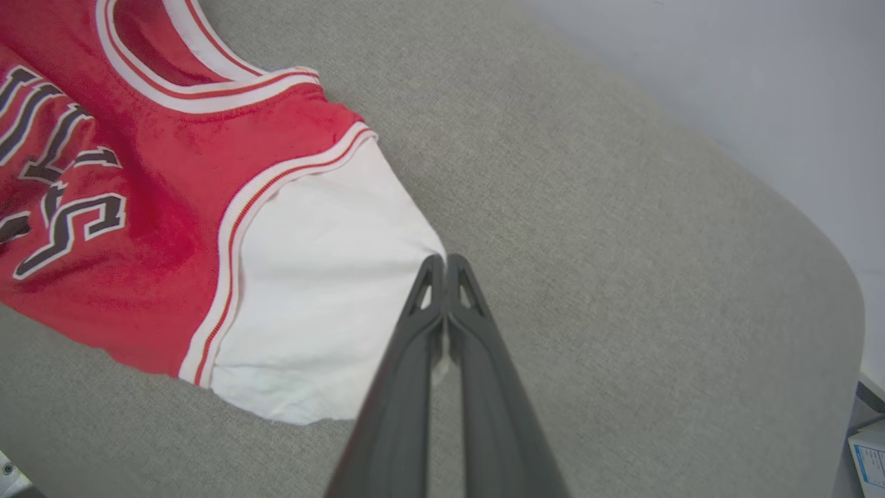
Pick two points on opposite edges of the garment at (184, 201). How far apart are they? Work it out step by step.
Actual size ≈ 18.9 cm
Opposite edges: (107, 350), (254, 67)
Size in pixels = √((254 - 107)² + (350 - 67)²) = 319 px
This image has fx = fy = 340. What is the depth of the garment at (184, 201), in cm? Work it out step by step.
Depth = focal length · actual size / size in pixels = 340 · 18.9 / 319 = 20.1 cm
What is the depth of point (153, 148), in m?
0.195
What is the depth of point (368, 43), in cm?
26.1
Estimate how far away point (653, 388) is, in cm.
22.5
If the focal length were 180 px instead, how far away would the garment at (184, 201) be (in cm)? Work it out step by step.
Depth = focal length · actual size / size in pixels = 180 · 18.9 / 319 = 10.7 cm
